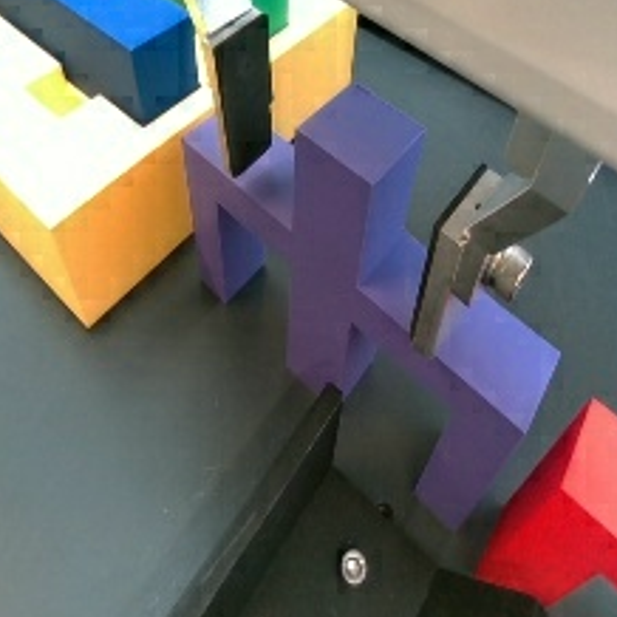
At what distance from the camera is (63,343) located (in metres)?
0.212

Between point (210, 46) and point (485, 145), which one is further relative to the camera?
point (485, 145)

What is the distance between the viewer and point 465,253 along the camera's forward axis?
11.4 centimetres

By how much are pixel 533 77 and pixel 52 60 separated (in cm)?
25.0

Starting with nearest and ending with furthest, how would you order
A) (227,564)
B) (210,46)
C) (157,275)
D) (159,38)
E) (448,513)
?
(227,564)
(210,46)
(448,513)
(159,38)
(157,275)

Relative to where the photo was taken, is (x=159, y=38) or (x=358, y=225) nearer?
(x=358, y=225)

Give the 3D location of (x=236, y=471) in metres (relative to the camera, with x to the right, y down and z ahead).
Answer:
(-0.031, 0.052, 0.187)

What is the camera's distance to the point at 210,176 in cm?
18.5

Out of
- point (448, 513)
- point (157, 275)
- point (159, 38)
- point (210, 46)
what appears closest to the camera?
point (210, 46)

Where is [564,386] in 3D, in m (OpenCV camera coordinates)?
(0.129, 0.030, 0.221)

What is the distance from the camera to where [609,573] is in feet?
0.404

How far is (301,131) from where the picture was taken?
138mm

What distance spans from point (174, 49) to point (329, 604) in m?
0.196

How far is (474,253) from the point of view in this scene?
11.3cm

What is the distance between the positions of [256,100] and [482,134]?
220 mm

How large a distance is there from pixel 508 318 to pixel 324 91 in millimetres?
205

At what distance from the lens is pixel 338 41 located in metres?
0.300

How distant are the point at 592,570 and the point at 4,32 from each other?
0.328 m

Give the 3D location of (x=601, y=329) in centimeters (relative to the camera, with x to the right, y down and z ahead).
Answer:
(16.1, 0.9, 24.2)

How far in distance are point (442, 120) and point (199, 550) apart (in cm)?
28.0

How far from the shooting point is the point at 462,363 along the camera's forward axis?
0.459 ft

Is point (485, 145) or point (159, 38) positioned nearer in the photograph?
point (159, 38)

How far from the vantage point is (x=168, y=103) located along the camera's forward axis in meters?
0.221
